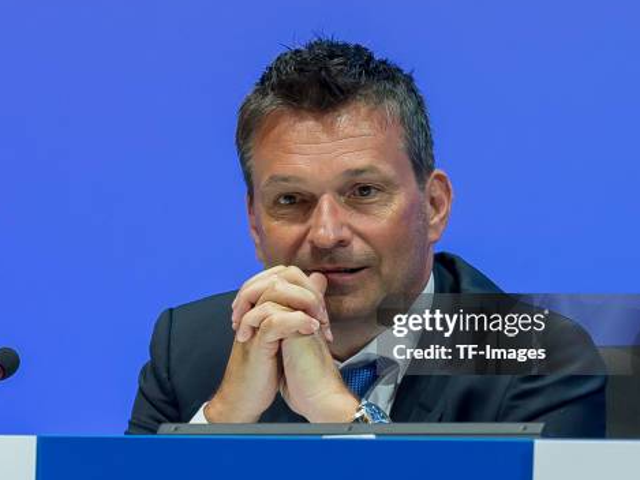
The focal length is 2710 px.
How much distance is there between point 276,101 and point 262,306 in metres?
0.84

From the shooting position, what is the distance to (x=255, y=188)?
5359 mm

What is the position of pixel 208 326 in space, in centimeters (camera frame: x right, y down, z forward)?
(-23, 18, 564)

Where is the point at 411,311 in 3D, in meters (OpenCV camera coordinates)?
(0.13, 0.10, 3.74)

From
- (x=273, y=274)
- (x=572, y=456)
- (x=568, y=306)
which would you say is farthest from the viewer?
(x=273, y=274)

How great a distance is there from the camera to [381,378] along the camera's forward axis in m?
4.90

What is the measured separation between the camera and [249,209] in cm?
555

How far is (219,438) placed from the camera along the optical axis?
2.87 metres

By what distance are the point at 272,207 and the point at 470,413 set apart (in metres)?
0.73

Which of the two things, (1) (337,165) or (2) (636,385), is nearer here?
(2) (636,385)

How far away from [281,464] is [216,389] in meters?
2.46

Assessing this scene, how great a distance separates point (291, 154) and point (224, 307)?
700 millimetres

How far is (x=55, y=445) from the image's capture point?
292 cm

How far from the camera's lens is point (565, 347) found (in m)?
4.04

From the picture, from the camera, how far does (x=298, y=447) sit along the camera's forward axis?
282cm

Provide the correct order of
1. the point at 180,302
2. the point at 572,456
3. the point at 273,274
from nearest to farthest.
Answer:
1. the point at 572,456
2. the point at 273,274
3. the point at 180,302

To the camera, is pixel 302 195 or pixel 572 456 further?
pixel 302 195

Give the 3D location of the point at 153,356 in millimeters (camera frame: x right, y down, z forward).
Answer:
(-342, 240, 5568)

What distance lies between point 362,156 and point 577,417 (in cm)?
96

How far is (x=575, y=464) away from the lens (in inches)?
106

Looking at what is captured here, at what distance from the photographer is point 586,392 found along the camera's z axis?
4.35m

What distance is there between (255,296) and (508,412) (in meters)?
0.47

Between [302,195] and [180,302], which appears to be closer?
[302,195]
